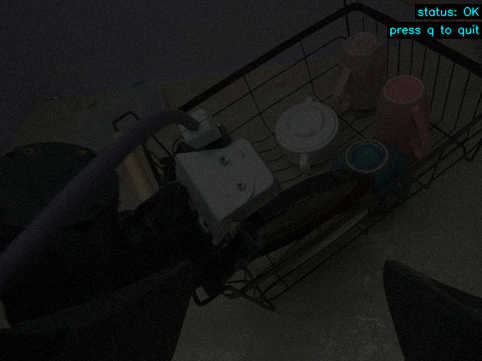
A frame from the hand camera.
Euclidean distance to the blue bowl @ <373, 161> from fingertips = 336 millimetres
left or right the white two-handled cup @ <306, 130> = right
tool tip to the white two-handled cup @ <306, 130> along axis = 366 millimetres
